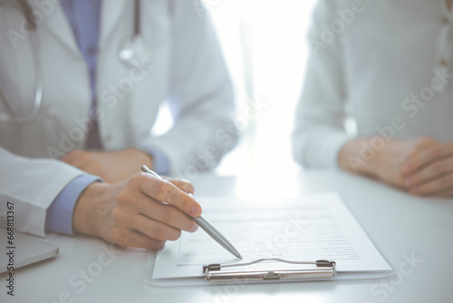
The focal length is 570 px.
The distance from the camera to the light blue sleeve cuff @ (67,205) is 62 cm.
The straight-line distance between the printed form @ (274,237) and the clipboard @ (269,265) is 6 cm.
